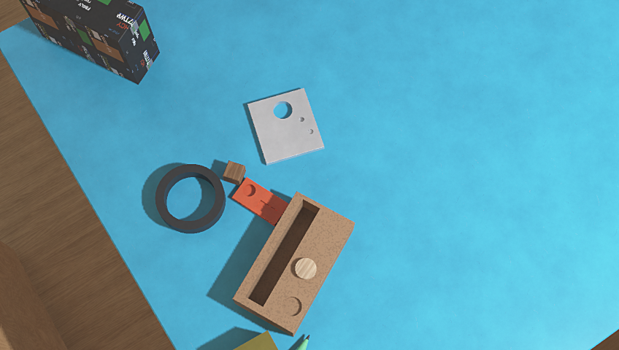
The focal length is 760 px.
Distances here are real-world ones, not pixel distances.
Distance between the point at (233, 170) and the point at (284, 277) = 183 mm
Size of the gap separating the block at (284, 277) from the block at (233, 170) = 85 mm
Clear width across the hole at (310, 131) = 9 mm
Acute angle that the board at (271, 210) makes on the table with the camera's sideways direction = 33 deg
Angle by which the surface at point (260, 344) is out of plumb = 90 deg
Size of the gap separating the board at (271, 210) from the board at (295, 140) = 33 mm
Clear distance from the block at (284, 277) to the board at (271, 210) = 5 mm
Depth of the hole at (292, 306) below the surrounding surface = 5 mm
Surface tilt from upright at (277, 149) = 90 deg
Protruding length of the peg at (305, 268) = 7 mm
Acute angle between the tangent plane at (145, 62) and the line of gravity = 0 deg
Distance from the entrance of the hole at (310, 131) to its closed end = 4 mm
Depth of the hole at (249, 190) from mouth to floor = 7 mm
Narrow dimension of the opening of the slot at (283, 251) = 29 mm
